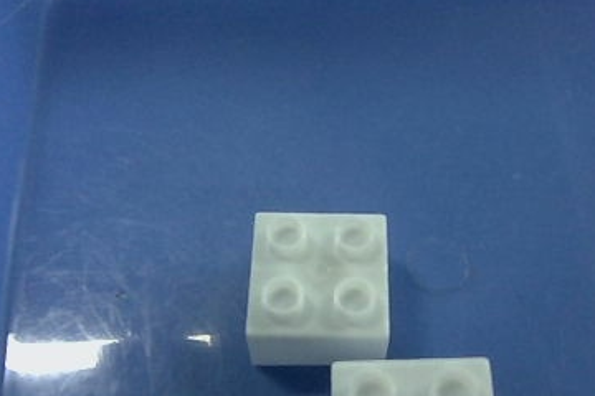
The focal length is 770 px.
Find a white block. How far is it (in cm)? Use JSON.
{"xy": [318, 299], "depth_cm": 17.5}
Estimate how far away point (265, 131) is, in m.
0.23
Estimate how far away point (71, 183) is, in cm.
21.3
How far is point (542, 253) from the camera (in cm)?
20.7
